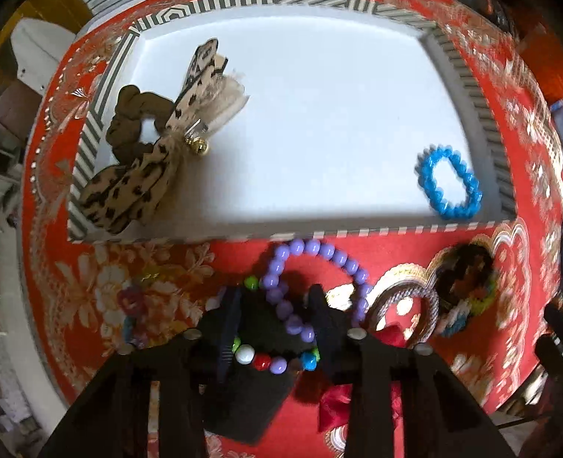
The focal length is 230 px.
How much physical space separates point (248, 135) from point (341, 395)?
17.9 centimetres

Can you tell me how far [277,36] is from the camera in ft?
0.499

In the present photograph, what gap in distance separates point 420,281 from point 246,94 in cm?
18.5

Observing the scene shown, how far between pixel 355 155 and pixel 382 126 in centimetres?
3.7

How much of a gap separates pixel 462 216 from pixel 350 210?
97 millimetres

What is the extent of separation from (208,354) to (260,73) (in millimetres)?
184

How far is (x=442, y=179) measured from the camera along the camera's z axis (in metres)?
0.144

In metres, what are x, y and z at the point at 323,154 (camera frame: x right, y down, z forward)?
(0.028, -0.049, 0.142)

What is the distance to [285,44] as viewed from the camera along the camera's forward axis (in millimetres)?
151

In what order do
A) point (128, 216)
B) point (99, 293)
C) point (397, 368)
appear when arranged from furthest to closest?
point (99, 293) > point (128, 216) > point (397, 368)

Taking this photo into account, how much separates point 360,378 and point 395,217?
113 millimetres

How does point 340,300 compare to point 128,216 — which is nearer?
point 128,216

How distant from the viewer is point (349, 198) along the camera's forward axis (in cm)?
14.0

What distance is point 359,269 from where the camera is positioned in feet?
0.435

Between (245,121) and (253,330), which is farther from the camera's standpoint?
(245,121)

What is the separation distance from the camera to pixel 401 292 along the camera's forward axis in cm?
13.2

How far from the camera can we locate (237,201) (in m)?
0.138

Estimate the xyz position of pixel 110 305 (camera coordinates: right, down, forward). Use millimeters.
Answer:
(-132, 58, 132)

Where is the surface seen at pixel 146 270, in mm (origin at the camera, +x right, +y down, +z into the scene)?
(-94, 28, 136)

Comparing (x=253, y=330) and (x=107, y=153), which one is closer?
(x=253, y=330)

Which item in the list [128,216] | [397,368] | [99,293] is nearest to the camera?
[397,368]

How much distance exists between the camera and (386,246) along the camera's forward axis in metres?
0.141

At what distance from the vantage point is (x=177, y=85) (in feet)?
0.481
